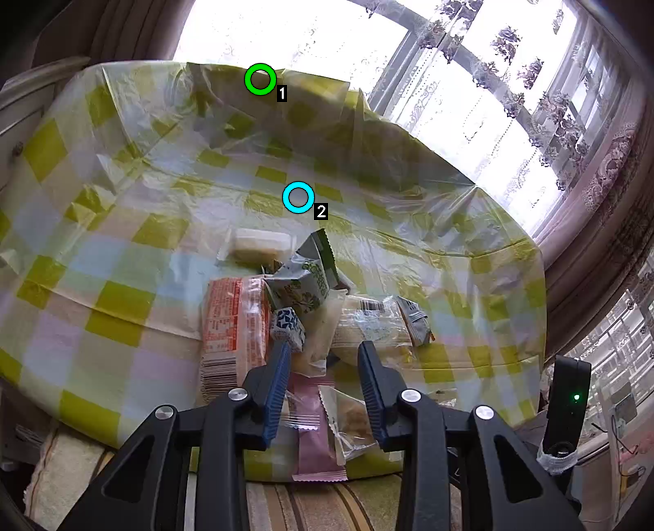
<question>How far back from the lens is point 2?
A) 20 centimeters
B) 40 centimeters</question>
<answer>B) 40 centimeters</answer>
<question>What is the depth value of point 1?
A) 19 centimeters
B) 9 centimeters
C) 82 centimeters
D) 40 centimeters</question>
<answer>D) 40 centimeters</answer>
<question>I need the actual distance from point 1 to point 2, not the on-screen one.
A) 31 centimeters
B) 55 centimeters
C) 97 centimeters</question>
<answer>A) 31 centimeters</answer>
